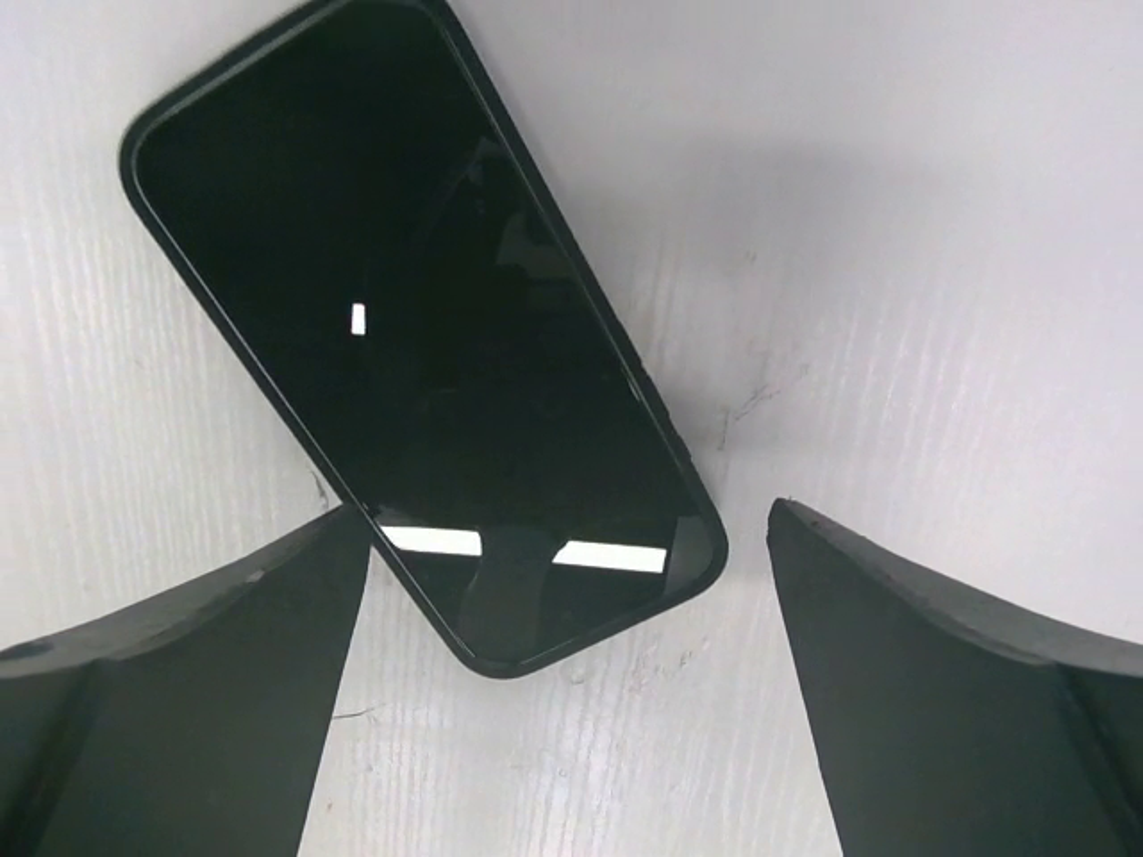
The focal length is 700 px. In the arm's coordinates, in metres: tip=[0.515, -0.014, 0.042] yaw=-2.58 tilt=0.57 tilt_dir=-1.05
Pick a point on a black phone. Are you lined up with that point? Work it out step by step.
Black phone: pixel (340, 188)
Where the gripper would land: (563, 469)
Offset right in the image ~ -0.047 m
Offset up in the image ~ 0.065 m
Image right, in the arm's axes = (cos(yaw), sin(yaw)) = (cos(-2.58), sin(-2.58)) = (-0.846, -0.533)
Image up, in the arm's axes = (-sin(yaw), cos(yaw)) = (0.533, -0.846)
Move = offset right * image right + offset up * image up = -0.047 * (-0.846, -0.533) + 0.065 * (0.533, -0.846) = (0.074, -0.030) m
New position = tip + move = (0.515, -0.014) + (0.074, -0.030) = (0.589, -0.044) m
Length of the move = sqrt(0.074**2 + (-0.030)**2) = 0.080 m
Lined up (within 0.02 m)? 0.080 >= 0.02, so no
